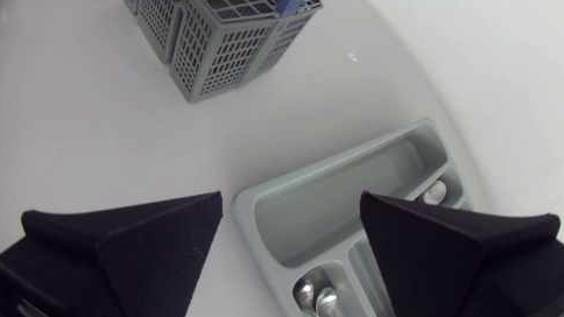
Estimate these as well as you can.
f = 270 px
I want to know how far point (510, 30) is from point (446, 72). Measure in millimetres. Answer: 218
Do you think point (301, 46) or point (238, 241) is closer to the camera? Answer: point (238, 241)
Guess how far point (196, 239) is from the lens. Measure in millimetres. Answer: 84
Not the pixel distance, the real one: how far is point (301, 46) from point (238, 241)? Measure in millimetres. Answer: 319
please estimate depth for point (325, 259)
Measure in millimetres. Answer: 230
